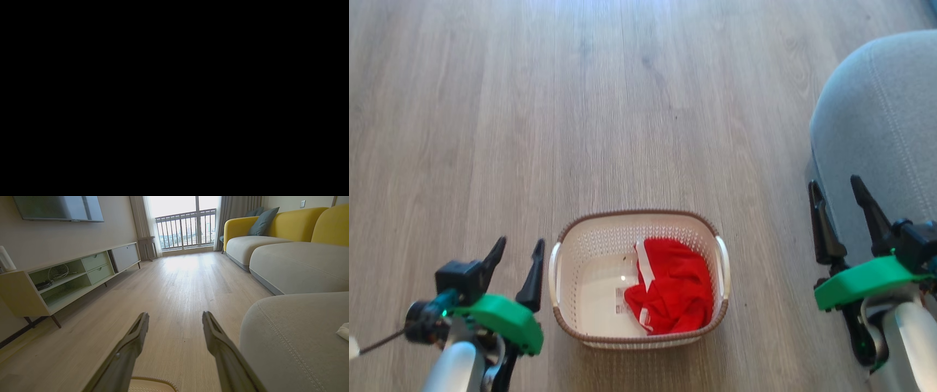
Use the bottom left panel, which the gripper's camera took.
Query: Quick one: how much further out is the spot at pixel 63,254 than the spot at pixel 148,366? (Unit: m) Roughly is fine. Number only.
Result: 0.8
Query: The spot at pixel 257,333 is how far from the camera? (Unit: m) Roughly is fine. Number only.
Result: 0.4
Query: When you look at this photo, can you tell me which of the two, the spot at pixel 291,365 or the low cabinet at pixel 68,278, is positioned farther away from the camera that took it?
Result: low cabinet at pixel 68,278
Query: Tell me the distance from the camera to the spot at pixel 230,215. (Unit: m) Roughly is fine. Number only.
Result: 3.0
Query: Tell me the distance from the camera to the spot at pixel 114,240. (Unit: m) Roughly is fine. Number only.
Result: 2.4
